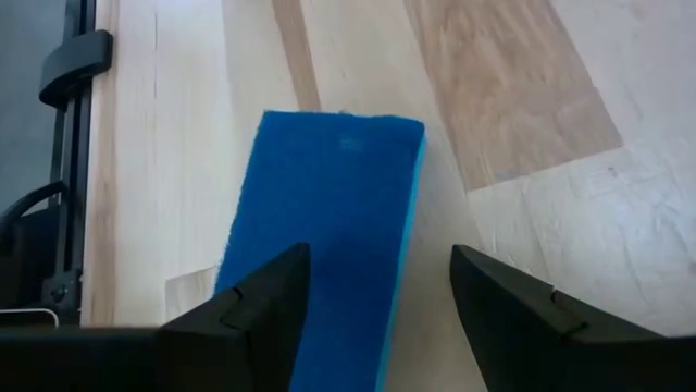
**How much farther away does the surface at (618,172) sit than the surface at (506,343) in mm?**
About 26 mm.

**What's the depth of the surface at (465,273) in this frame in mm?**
About 93 mm.

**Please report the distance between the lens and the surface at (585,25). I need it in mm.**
About 113 mm.

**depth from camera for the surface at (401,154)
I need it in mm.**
About 117 mm.

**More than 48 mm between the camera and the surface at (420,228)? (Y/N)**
Y.

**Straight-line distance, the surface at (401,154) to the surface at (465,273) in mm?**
About 44 mm.

